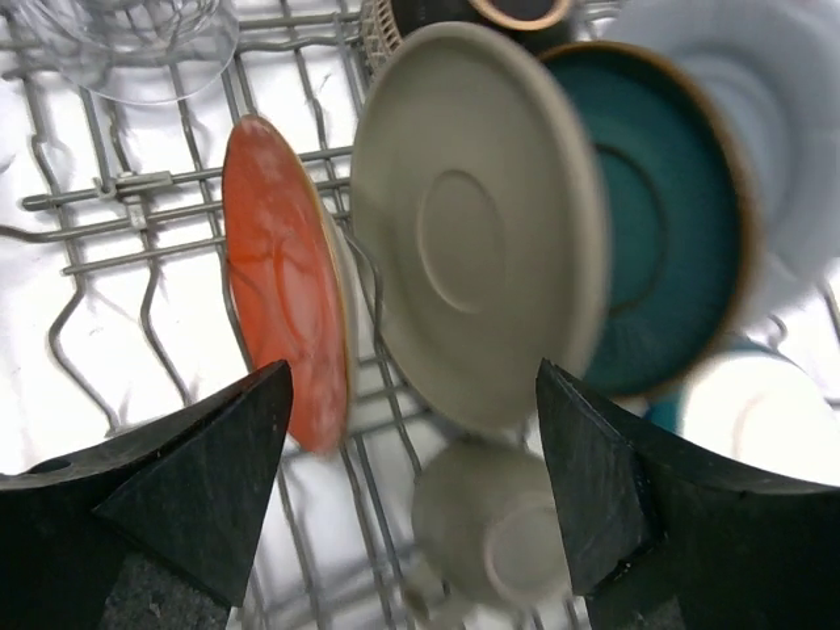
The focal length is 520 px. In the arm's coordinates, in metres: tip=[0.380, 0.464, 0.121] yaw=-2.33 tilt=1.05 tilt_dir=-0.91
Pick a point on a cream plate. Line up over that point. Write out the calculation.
Cream plate: at (479, 213)
Going straight down, the gripper lands at: (367, 384)
Error right in the image ≈ 0.027 m
Error up in the image ≈ 0.057 m
Image right, in the arm's axes = (cos(yaw), sin(yaw)) = (cos(-2.33), sin(-2.33)) = (-0.688, -0.725)
Image up, in the arm's axes = (-sin(yaw), cos(yaw)) = (0.725, -0.688)
Move = error right × image right + error up × image up = 0.027 × (-0.688, -0.725) + 0.057 × (0.725, -0.688) = (0.023, -0.059) m
New position = tip + move = (0.380, 0.464) + (0.023, -0.059) = (0.403, 0.405) m
Distance to move = √(0.023² + (-0.059)²) = 0.063 m
Lined up already (within 0.02 m)? 0.063 ≥ 0.02, so no
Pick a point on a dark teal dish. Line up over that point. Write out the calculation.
Dark teal dish: at (680, 200)
Going straight down, the gripper lands at: (367, 384)
Error right in the image ≈ 0.090 m
Error up in the image ≈ 0.059 m
Image right, in the arm's axes = (cos(yaw), sin(yaw)) = (cos(-2.33), sin(-2.33)) = (-0.688, -0.725)
Image up, in the arm's axes = (-sin(yaw), cos(yaw)) = (0.725, -0.688)
Move = error right × image right + error up × image up = 0.090 × (-0.688, -0.725) + 0.059 × (0.725, -0.688) = (-0.019, -0.106) m
New position = tip + move = (0.380, 0.464) + (-0.019, -0.106) = (0.361, 0.358) m
Distance to move = √((-0.019)² + (-0.106)²) = 0.108 m
Lined up already (within 0.02 m)? 0.108 ≥ 0.02, so no
